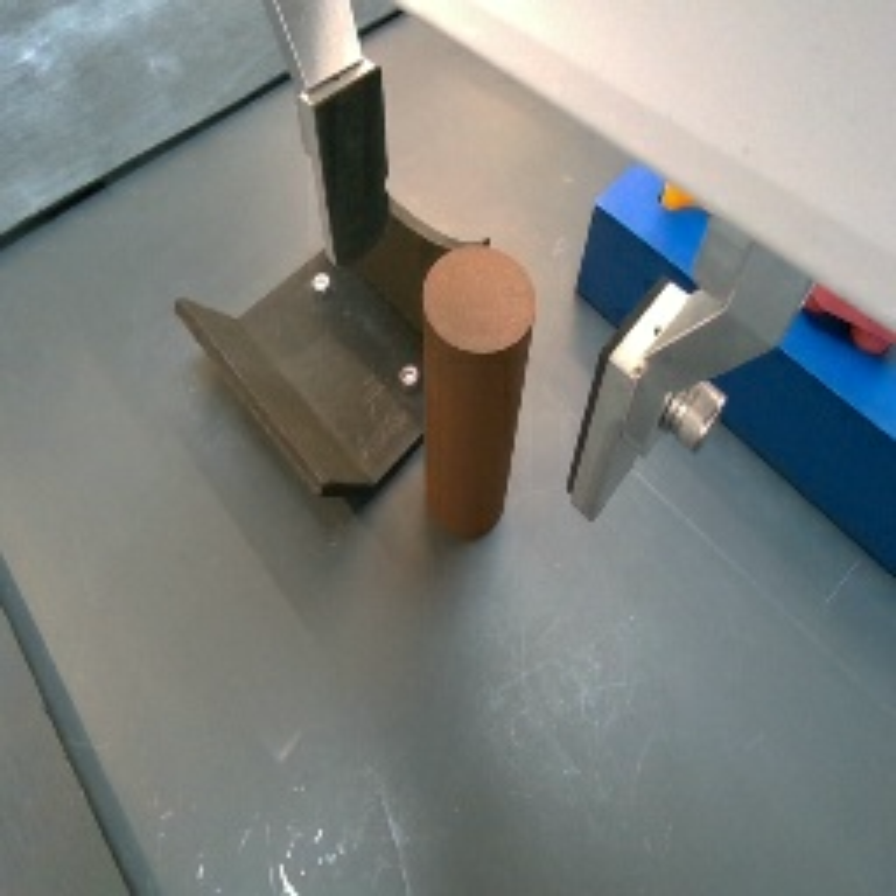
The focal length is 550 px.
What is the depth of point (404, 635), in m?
0.242
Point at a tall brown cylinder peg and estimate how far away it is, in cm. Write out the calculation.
Location: (477, 299)
Edges: (428, 392), (519, 392)
Apparent span = 519 - 428 = 91 px
Physical span: about 3.3 cm
Depth = focal length * physical span / apparent span = 550 * 3.3 / 91 = 19.9 cm
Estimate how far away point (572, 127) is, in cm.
40.8
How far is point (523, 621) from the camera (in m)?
0.245
